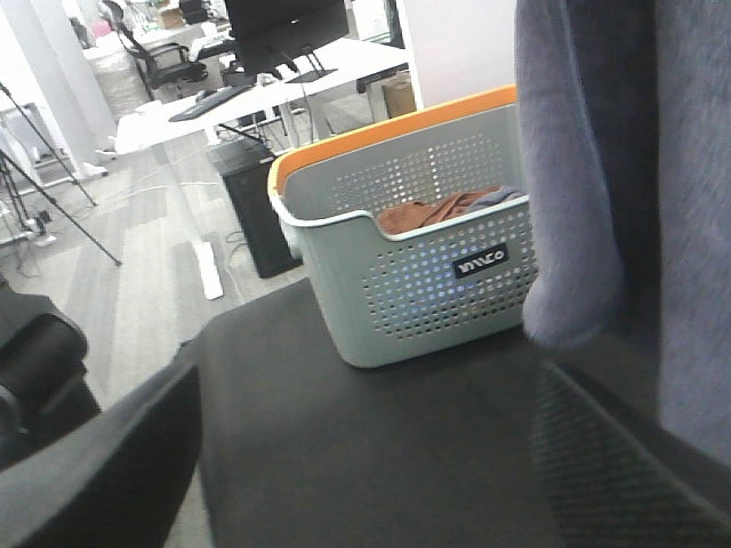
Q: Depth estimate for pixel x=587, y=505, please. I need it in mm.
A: I'd say 100 mm.
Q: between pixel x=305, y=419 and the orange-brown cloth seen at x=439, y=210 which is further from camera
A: The orange-brown cloth seen at x=439, y=210, by depth.
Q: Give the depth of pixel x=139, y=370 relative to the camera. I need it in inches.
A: Its depth is about 79.0 in.
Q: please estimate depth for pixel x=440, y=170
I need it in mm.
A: Roughly 820 mm from the viewpoint.
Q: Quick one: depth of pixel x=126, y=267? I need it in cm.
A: It's about 281.2 cm away.
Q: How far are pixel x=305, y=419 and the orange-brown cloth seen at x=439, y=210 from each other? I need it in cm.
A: Close to 35.4 cm.
